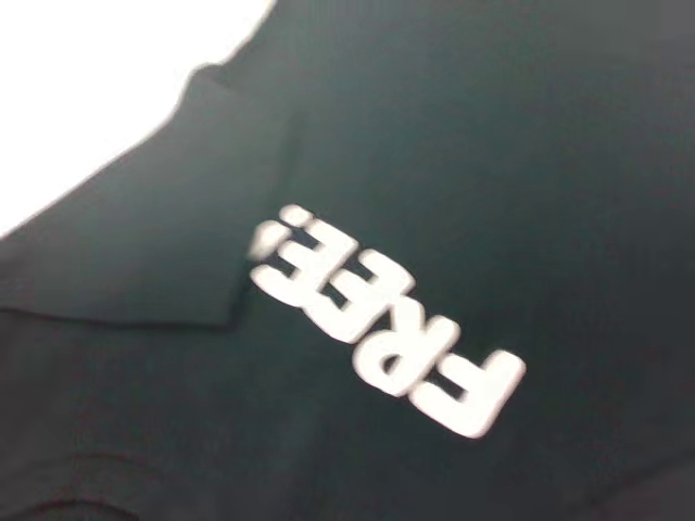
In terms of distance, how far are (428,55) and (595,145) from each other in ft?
0.455

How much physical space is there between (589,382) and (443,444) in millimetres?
70

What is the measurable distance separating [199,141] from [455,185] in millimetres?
185

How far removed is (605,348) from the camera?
0.992 feet

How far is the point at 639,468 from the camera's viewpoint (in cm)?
26.9

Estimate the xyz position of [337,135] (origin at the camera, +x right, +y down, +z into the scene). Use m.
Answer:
(-0.011, -0.083, 0.428)

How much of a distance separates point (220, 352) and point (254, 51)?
25.7 cm

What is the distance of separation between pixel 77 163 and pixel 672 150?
38.6 centimetres

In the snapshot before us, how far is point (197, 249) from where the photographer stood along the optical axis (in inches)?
15.61

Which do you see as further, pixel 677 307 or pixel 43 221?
pixel 43 221

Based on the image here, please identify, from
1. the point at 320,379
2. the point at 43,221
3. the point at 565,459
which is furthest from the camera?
the point at 43,221

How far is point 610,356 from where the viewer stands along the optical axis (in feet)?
0.984

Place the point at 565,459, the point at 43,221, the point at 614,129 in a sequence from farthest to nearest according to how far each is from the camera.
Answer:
the point at 43,221 → the point at 614,129 → the point at 565,459

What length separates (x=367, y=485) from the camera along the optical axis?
290mm

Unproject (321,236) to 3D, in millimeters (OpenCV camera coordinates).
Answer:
(-19, -15, 381)

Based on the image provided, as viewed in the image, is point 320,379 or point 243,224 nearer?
point 320,379

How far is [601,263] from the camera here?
32.9 centimetres

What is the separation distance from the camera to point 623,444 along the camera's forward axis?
276 millimetres

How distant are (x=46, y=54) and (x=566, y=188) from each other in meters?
0.453

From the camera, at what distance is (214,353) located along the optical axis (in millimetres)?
350

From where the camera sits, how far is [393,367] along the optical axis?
321 millimetres

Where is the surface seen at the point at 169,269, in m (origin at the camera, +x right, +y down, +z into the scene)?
(-0.109, 0.004, 0.392)

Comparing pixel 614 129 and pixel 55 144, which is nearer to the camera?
pixel 614 129
